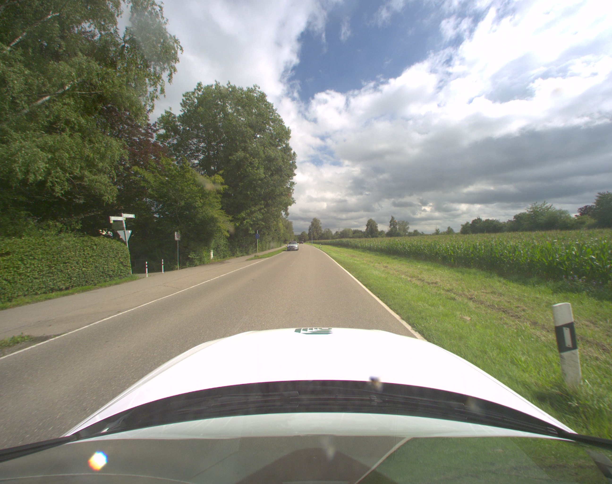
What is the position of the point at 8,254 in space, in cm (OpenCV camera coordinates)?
(-1061, 48, 806)

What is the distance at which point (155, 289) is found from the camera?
896cm

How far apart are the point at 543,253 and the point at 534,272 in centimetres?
85

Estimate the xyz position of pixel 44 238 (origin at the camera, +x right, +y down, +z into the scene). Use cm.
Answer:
(-1080, -7, 929)

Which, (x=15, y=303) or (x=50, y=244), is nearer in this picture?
(x=15, y=303)

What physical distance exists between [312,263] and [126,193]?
13943mm

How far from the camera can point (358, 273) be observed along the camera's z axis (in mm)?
10409

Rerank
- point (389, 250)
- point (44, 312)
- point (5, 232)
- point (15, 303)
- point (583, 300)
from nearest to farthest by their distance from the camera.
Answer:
point (583, 300) < point (44, 312) < point (15, 303) < point (5, 232) < point (389, 250)

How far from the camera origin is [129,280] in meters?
12.4

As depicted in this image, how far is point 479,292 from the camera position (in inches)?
271

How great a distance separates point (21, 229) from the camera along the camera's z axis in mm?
9424

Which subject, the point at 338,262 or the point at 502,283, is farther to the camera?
the point at 338,262

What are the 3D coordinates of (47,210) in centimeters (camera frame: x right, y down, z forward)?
(-2480, -280, 2162)

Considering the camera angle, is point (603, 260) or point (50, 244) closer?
point (603, 260)

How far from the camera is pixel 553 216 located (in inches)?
2782

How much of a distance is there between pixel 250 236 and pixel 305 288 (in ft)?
101

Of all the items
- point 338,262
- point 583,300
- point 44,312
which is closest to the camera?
point 583,300

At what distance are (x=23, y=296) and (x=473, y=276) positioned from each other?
1711cm

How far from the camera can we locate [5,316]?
254 inches

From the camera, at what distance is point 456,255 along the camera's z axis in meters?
14.2

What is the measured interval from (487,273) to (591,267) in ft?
9.54

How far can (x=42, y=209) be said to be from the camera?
2015 centimetres

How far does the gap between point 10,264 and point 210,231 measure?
12.2 m
